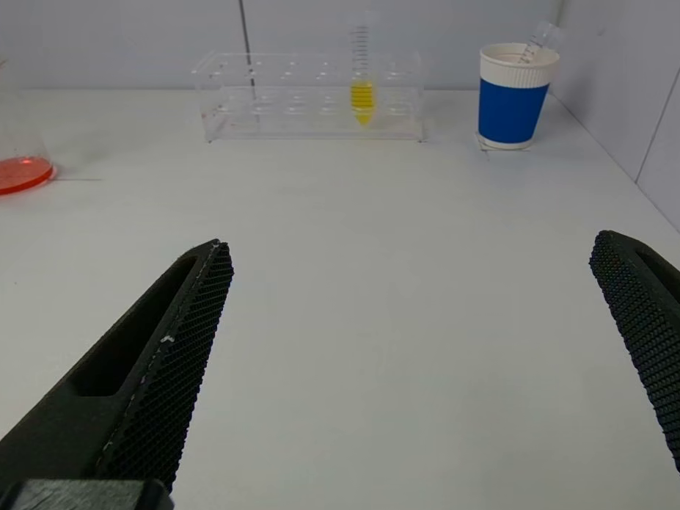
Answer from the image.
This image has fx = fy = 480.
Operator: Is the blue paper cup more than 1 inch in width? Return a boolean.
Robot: True
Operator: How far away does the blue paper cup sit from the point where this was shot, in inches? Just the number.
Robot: 18
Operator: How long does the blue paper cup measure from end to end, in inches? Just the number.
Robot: 4
